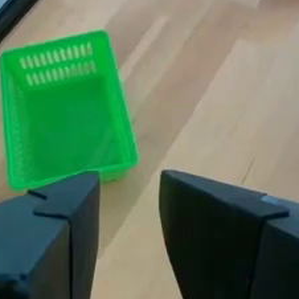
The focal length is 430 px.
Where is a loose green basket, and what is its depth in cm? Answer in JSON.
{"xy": [61, 115], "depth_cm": 44.6}
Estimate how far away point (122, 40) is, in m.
0.490
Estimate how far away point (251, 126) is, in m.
0.416
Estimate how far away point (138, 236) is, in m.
0.380
